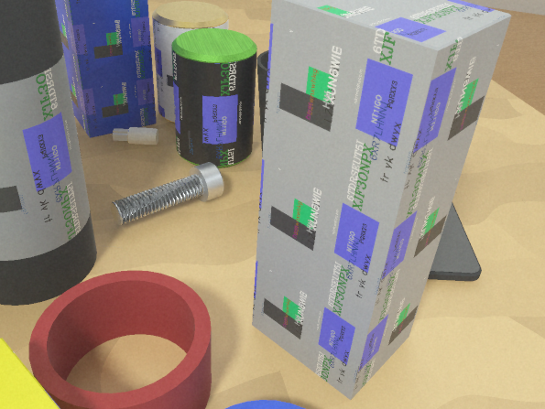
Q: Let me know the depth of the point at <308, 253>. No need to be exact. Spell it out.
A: twenty-nine centimetres
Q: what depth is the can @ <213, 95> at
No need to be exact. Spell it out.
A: forty-six centimetres
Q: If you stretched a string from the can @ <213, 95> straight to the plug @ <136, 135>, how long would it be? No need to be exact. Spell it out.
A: eleven centimetres
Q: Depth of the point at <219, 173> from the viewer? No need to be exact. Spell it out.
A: forty-six centimetres
